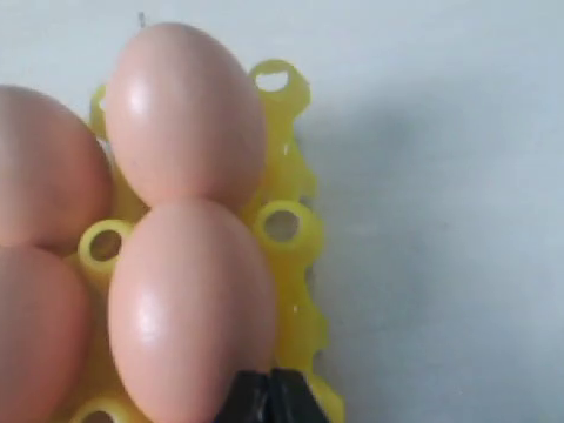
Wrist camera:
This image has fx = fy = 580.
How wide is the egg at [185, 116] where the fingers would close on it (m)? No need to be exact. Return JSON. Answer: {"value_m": 0.04}
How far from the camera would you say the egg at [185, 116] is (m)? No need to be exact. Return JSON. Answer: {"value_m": 0.13}
